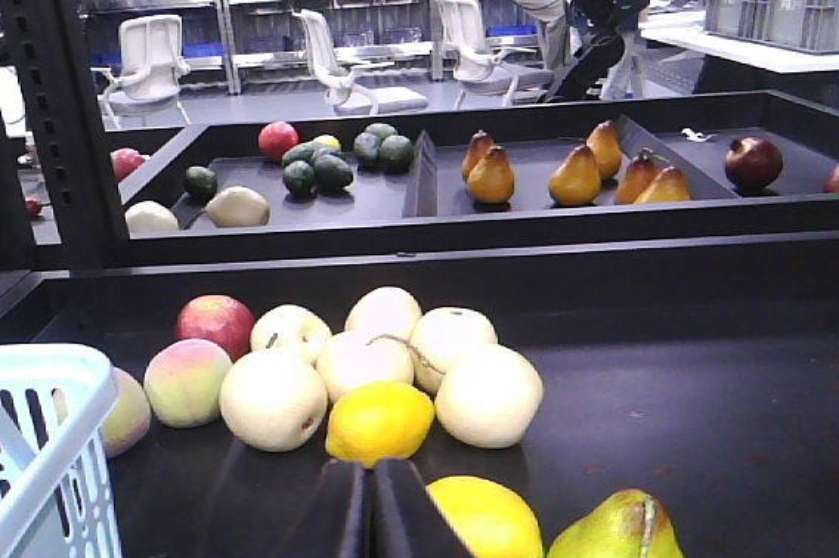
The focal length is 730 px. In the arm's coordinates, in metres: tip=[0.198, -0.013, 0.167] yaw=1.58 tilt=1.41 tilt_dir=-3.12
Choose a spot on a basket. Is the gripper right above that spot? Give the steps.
Basket: at (6, 549)
Going straight down, the gripper lands: below the picture
Error right in the picture ≈ -0.146 m
Error up in the picture ≈ 0.130 m
Picture right, in the arm's axes = (cos(yaw), sin(yaw)) = (cos(1.58), sin(1.58)) = (-0.009, 1.000)
Picture up, in the arm's axes = (-sin(yaw), cos(yaw)) = (-1.000, -0.009)
Move = error right × picture right + error up × picture up = -0.146 × (-0.009, 1.000) + 0.130 × (-1.000, -0.009) = (-0.129, -0.147) m
New position = tip + move = (0.198, -0.013) + (-0.129, -0.147) = (0.069, -0.160) m
Distance to move = √((-0.129)² + (-0.147)²) = 0.196 m
Lined up (within 0.02 m)? 0.196 ≥ 0.02, so no
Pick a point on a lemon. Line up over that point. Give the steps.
Lemon: at (381, 419)
Going straight down, the gripper lands: below the picture
Error right in the picture ≈ 0.015 m
Error up in the picture ≈ 0.348 m
Picture right, in the arm's axes = (cos(yaw), sin(yaw)) = (cos(1.58), sin(1.58)) = (-0.009, 1.000)
Picture up, in the arm's axes = (-sin(yaw), cos(yaw)) = (-1.000, -0.009)
Move = error right × picture right + error up × picture up = 0.015 × (-0.009, 1.000) + 0.348 × (-1.000, -0.009) = (-0.348, 0.012) m
New position = tip + move = (0.198, -0.013) + (-0.348, 0.012) = (-0.150, -0.001) m
Distance to move = √((-0.348)² + 0.012²) = 0.348 m
Lined up to begin with (within 0.02 m)? 0.348 ≥ 0.02, so no
